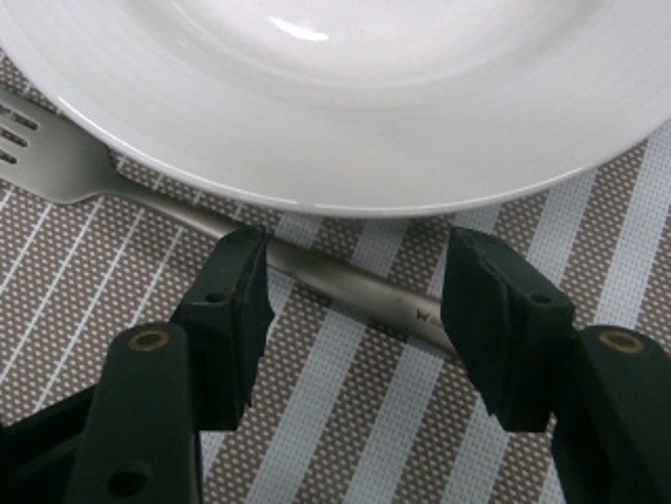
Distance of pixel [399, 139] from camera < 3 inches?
Nope.

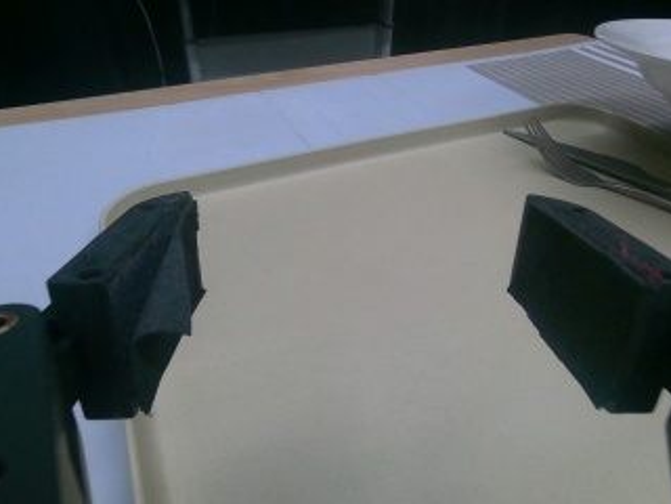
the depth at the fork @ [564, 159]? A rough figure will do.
13 inches.

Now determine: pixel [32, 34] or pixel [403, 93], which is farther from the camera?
Pixel [32, 34].

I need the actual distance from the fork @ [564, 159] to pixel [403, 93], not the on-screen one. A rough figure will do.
6 inches.

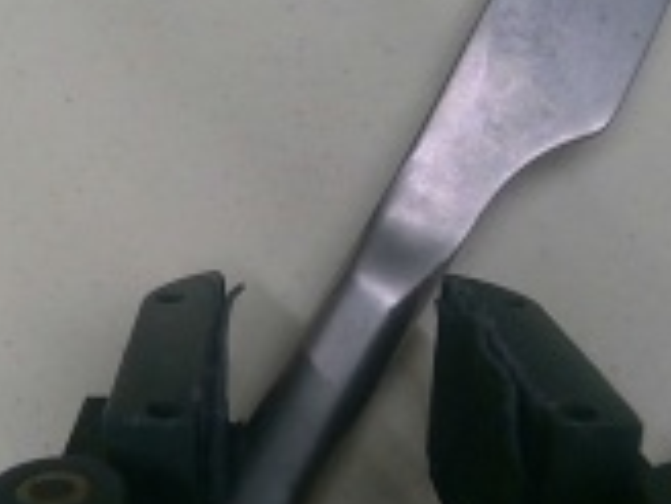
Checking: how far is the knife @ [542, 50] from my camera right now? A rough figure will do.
5 inches.

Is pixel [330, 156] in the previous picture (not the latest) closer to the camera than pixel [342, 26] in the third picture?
Nope.

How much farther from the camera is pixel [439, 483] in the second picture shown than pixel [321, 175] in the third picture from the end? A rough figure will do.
2 inches.

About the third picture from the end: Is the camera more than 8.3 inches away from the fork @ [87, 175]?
Nope.

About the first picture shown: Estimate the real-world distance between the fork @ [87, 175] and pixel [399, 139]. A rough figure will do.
4 inches.

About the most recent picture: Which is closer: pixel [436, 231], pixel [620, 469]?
Pixel [620, 469].

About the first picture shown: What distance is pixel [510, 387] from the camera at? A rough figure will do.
3 inches.

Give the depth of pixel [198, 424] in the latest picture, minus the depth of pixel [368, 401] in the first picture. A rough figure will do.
-2 inches.

